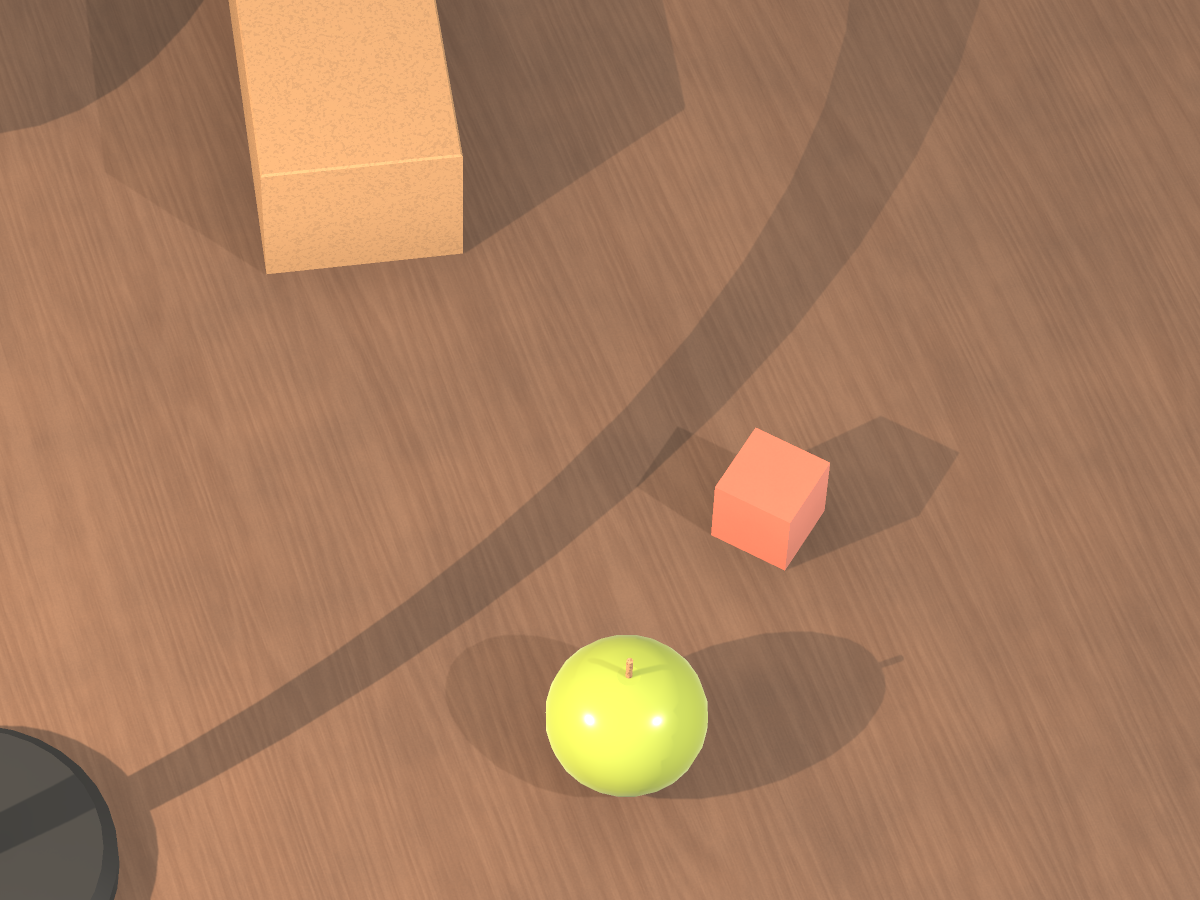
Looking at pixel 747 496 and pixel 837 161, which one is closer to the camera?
pixel 747 496

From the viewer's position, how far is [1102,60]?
72.89 inches

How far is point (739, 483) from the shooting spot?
1.682 m

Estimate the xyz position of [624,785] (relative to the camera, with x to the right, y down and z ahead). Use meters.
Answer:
(0.009, 0.123, 1.609)

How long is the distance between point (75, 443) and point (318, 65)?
0.180m

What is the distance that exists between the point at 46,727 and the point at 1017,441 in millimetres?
397

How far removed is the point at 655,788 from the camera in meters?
1.616

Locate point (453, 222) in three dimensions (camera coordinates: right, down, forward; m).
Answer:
(-0.059, -0.091, 1.765)

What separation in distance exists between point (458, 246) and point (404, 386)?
2.73 inches

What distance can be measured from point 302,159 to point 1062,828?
39.6cm

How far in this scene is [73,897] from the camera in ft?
5.209

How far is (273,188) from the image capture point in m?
1.730

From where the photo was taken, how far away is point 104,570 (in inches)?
66.57

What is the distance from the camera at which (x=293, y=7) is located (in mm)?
1773

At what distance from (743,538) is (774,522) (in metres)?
0.024

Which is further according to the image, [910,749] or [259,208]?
[259,208]

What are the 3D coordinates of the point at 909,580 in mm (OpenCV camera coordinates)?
(119, 50, 1698)

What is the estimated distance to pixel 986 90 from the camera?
1840 millimetres

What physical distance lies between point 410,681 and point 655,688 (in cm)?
11.1

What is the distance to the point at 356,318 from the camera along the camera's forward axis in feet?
5.786
